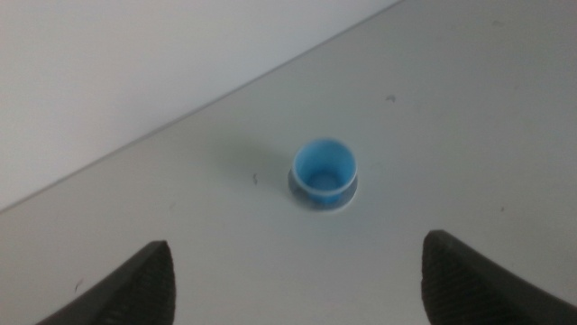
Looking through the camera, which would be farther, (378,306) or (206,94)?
(206,94)

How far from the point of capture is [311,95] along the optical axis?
1.990 ft

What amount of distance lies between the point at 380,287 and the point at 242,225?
18.5cm

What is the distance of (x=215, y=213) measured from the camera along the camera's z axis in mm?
536

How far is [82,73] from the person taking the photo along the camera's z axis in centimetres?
46.7

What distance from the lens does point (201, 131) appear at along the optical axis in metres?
0.589

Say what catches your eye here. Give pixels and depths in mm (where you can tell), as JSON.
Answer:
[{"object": "mat", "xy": [347, 193]}, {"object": "cup", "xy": [324, 171], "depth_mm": 533}]

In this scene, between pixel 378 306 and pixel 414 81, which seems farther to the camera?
pixel 414 81

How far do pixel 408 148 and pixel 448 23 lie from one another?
0.252 m

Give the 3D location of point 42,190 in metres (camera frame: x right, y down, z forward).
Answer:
(-0.342, 0.039, 0.572)

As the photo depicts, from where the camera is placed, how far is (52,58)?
0.436m

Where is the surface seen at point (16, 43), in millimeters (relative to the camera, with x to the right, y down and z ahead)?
(-270, -118, 407)

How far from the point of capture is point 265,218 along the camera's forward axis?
527 mm

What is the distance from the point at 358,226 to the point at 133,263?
43.7cm

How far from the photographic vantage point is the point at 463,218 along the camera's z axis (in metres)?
0.527

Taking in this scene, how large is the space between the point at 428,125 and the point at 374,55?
0.143 meters

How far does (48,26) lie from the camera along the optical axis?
1.347 ft
